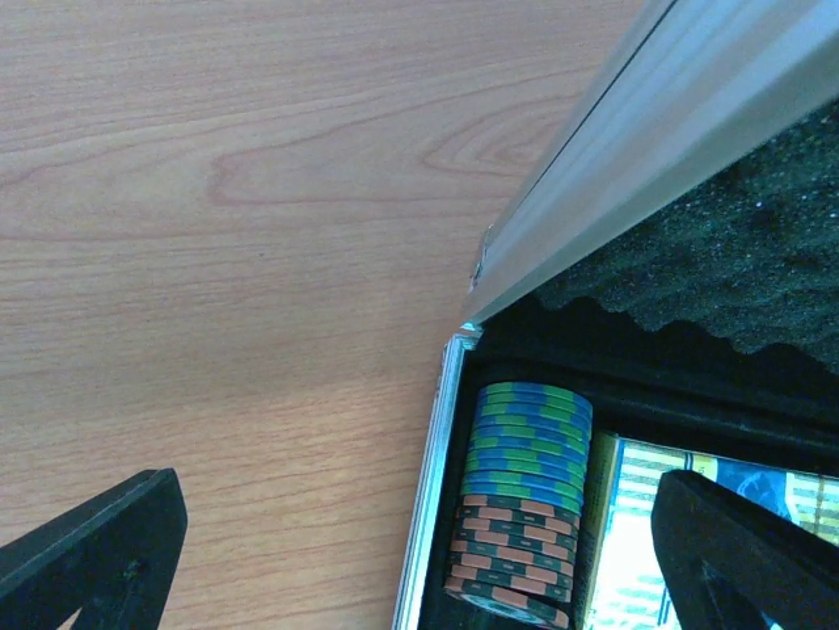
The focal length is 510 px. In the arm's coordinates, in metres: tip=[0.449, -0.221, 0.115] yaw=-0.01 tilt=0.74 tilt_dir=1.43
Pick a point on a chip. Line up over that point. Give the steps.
Chip: at (496, 600)
Spot straight below the gripper: (386, 489)
Offset right in the image ≈ 0.029 m
Offset up in the image ≈ -0.030 m
Image right, in the arm's axes = (cos(yaw), sin(yaw)) = (cos(-0.01), sin(-0.01)) = (1.000, -0.010)
Image up, in the arm's axes = (-sin(yaw), cos(yaw)) = (0.010, 1.000)
Move = offset right × image right + offset up × image up = 0.029 × (1.000, -0.010) + (-0.030) × (0.010, 1.000) = (0.029, -0.030) m
Target = tip + move = (0.449, -0.221) + (0.029, -0.030) = (0.478, -0.251) m
Length of the move = √(0.029² + (-0.030)²) = 0.042 m
Lined up already (within 0.02 m)? 0.042 ≥ 0.02, so no
